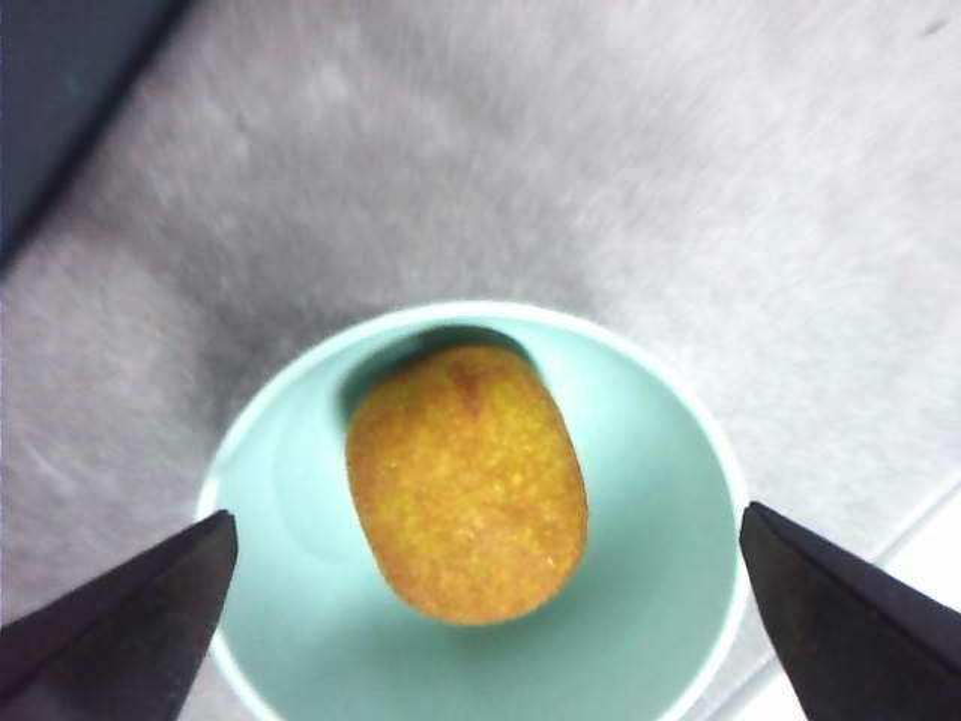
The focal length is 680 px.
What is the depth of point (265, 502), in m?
0.184
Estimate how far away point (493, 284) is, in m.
0.188
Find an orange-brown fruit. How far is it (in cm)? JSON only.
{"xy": [466, 472], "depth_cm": 15.6}
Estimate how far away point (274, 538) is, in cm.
18.6
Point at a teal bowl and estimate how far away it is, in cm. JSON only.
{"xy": [316, 642], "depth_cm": 17.9}
